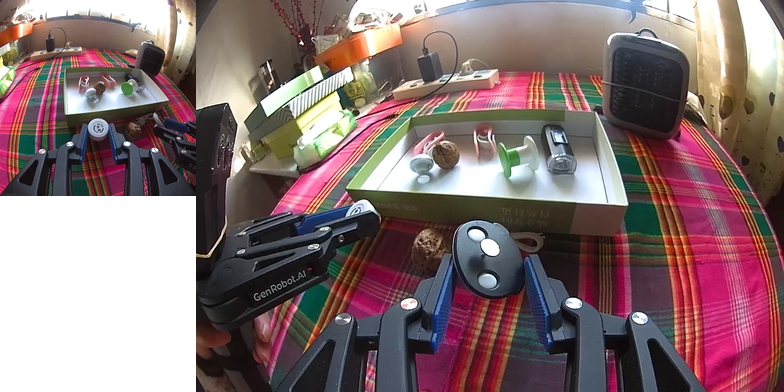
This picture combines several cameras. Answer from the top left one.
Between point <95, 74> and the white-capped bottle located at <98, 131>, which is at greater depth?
point <95, 74>
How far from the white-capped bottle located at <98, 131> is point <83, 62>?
28.6 cm
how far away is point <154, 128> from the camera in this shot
12.6 cm
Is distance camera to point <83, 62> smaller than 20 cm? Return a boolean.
false
